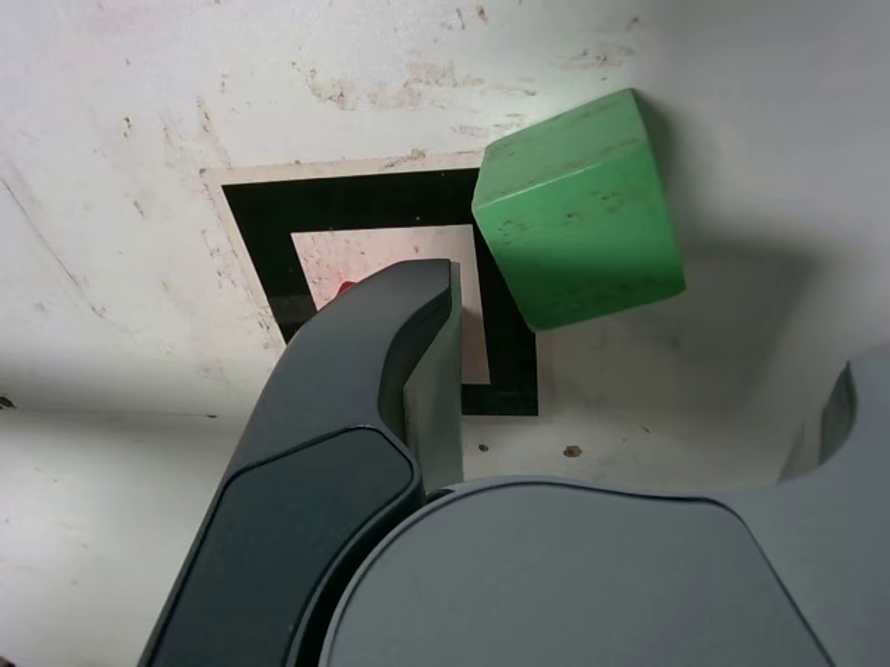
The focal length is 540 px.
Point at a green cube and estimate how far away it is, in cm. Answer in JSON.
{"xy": [570, 209], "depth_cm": 12.0}
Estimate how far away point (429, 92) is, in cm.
14.4
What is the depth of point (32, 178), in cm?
18.0
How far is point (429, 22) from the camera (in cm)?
13.3
